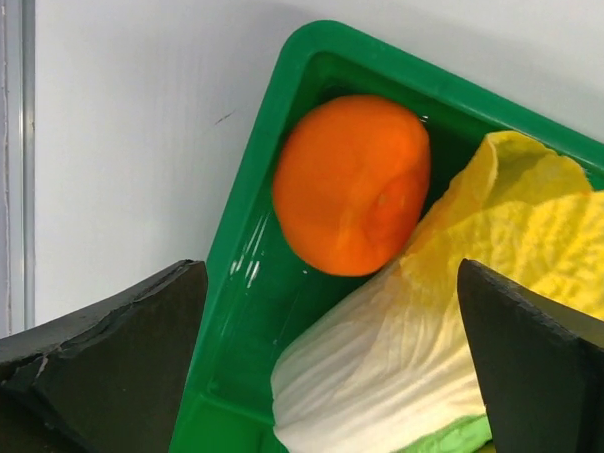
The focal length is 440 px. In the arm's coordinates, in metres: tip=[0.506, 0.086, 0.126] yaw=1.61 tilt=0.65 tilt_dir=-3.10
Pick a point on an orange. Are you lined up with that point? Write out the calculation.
Orange: at (351, 183)
Going straight down, the gripper lands at: (327, 240)
Offset right in the picture ≈ 0.010 m
Offset up in the picture ≈ 0.026 m
Picture right, in the arm's axes = (cos(yaw), sin(yaw)) = (cos(1.61), sin(1.61)) = (-0.039, 0.999)
Picture up, in the arm's axes = (-sin(yaw), cos(yaw)) = (-0.999, -0.039)
Move = offset right * picture right + offset up * picture up = 0.010 * (-0.039, 0.999) + 0.026 * (-0.999, -0.039) = (-0.026, 0.009) m
Target = tip + move = (0.506, 0.086) + (-0.026, 0.009) = (0.480, 0.095) m
Length of the move = sqrt((-0.026)^2 + 0.009^2) = 0.028 m
Lined up (within 0.02 m)? 0.028 >= 0.02, so no
